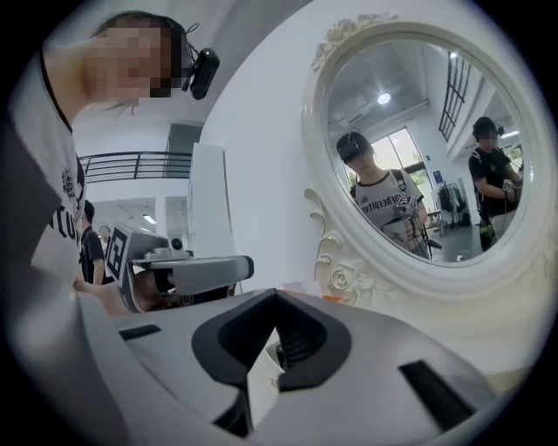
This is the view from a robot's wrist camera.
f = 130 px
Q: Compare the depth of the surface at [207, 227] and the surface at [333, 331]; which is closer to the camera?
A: The surface at [333, 331]
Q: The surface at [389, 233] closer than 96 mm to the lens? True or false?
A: False
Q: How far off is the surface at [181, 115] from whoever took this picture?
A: About 2632 mm
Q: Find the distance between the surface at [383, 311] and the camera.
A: About 201 mm
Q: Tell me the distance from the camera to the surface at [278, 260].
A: About 483 mm
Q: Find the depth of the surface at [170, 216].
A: About 2872 mm
